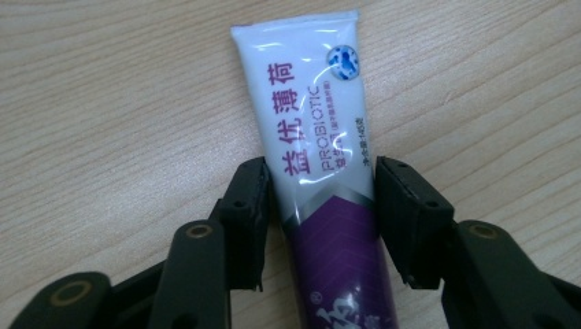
which is nearer, the point at column 22, row 287 or the point at column 319, row 252 The point at column 319, row 252, I think.
At what distance from the camera does the point at column 544, row 47 appear? Use centimetres. Roughly is fine. Approximately 11 centimeters.
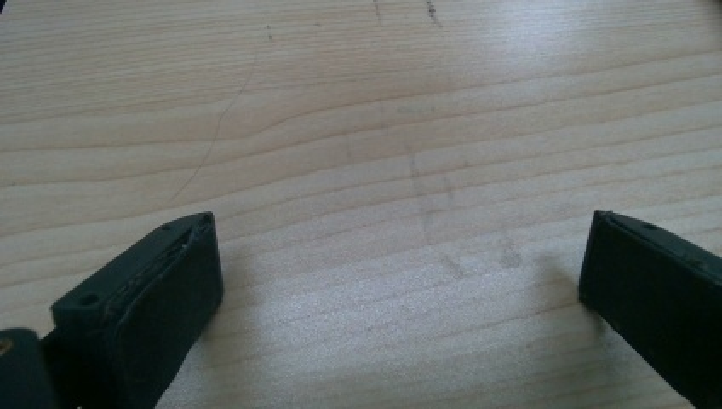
which is nearer, the point at column 150, row 150 or the point at column 137, row 29 The point at column 150, row 150, I think.
At what distance from the camera does the point at column 290, row 229 appear? Use centimetres. Roughly is fine. Approximately 11 centimeters.
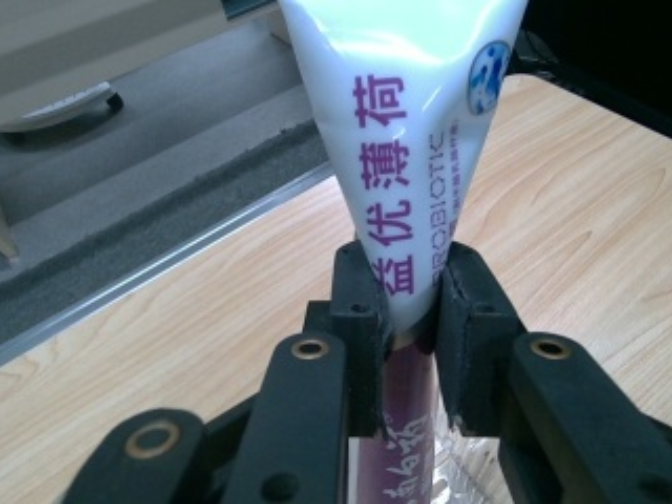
which is nearer, the point at column 276, row 64 or the point at column 72, row 355 The point at column 72, row 355, I think.
At what distance from the camera does the point at column 217, row 299 appear? Use centimetres. Roughly is fine. Approximately 33 centimeters.
